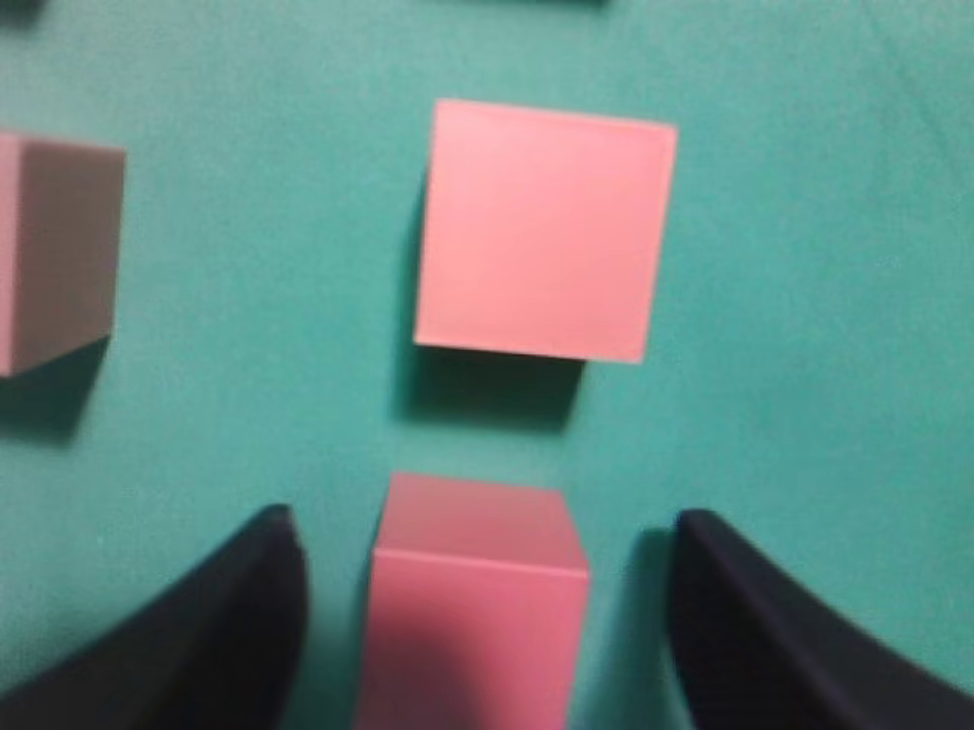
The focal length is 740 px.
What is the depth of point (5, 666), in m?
0.137
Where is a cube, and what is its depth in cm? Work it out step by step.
Pixel: (478, 593)
Opposite edges: (370, 600), (582, 621)
Span in the image = √((582 - 370)² + (621 - 600)²) = 213 px
True span ≈ 3.0 cm
Depth = focal length × true span / span in the image = 740 × 3.0 / 213 = 10.4 cm
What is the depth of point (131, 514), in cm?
13.1
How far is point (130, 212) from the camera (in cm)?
12.0
